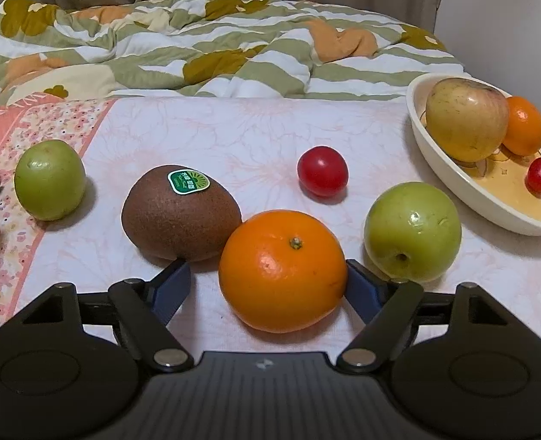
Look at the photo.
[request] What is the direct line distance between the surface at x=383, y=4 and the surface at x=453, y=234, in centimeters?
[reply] 141.4cm.
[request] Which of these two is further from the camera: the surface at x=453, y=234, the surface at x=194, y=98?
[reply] The surface at x=194, y=98.
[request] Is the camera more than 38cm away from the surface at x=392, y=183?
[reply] No.
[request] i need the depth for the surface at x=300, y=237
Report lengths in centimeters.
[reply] 12.6cm.
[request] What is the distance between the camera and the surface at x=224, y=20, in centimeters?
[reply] 82.9cm.
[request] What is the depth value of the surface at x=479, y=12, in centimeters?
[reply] 73.8cm.
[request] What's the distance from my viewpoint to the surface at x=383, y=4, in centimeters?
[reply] 111.5cm.
